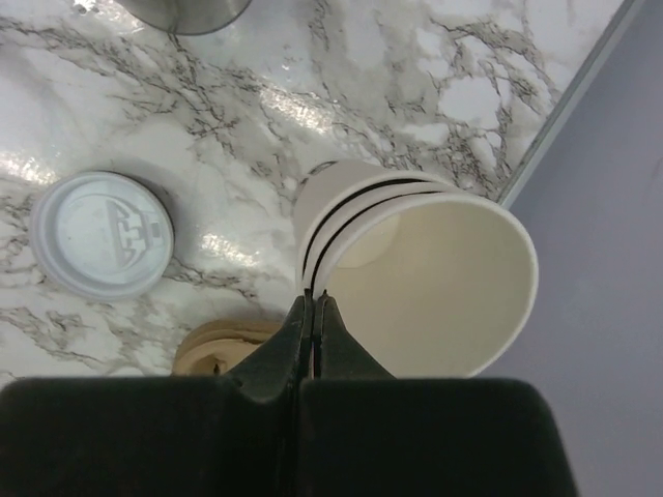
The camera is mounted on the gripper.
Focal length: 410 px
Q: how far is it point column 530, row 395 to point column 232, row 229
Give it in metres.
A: 0.310 m
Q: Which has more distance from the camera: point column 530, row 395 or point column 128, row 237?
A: point column 128, row 237
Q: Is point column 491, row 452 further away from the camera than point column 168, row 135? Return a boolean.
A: false
